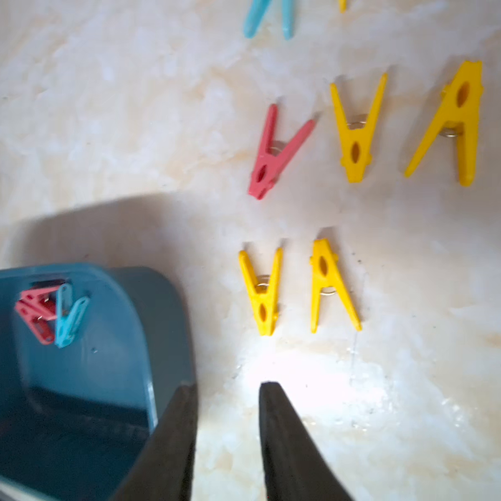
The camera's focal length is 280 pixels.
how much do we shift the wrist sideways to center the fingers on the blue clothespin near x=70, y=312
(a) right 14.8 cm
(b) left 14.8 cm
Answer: (b) left 14.8 cm
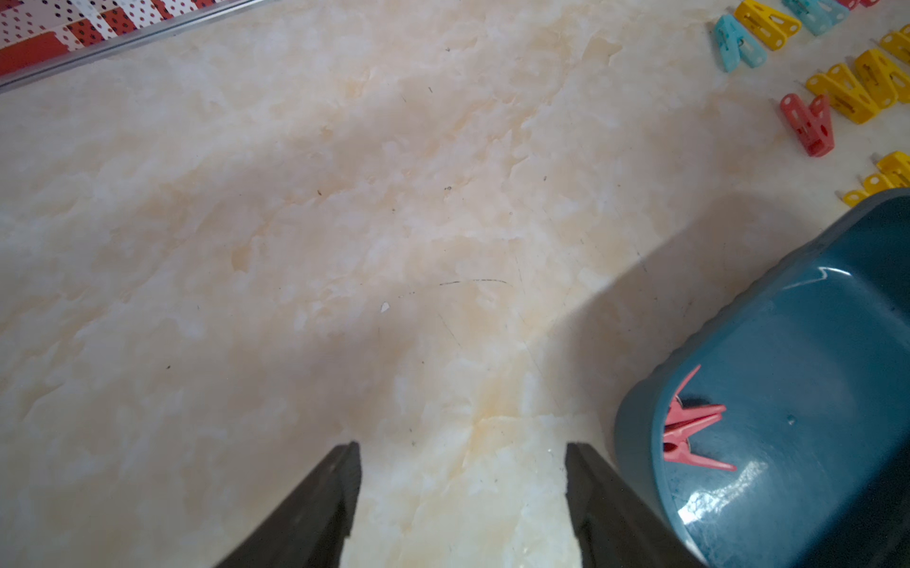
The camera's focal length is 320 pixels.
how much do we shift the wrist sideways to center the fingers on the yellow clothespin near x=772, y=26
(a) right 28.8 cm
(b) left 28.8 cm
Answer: (a) right 28.8 cm
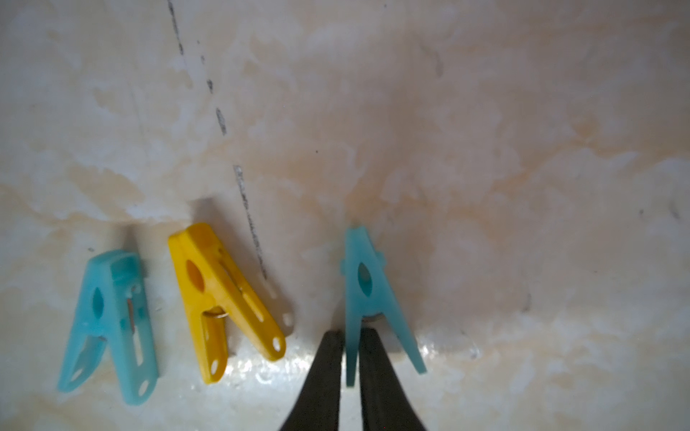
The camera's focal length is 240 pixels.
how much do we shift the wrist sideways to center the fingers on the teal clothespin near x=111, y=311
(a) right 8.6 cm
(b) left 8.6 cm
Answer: (b) left 8.6 cm
